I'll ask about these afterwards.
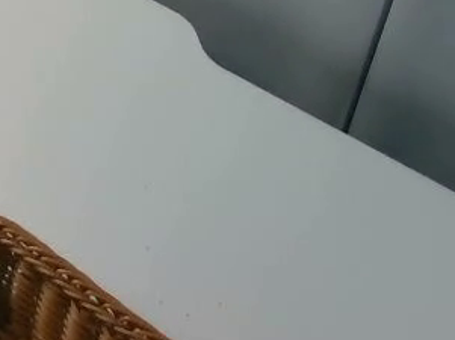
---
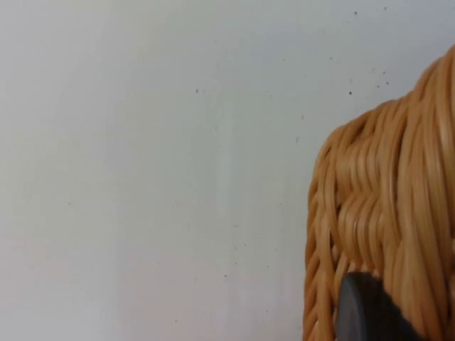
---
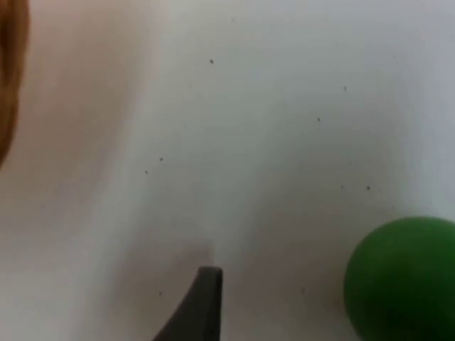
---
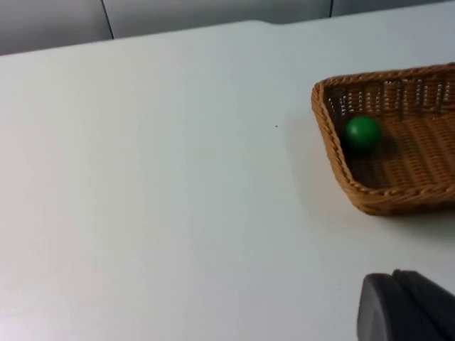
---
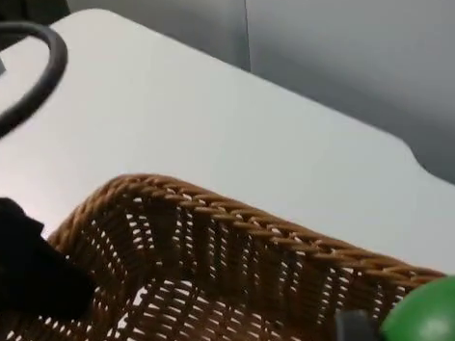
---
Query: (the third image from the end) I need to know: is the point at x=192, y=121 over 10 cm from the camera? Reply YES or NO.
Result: YES
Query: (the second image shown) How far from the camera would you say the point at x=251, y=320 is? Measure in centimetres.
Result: Roughly 20.6 cm.
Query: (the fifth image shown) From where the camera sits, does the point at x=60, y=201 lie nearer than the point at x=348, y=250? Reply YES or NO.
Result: NO
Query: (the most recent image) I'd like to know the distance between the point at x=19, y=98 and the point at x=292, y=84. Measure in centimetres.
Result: ~31.6 cm
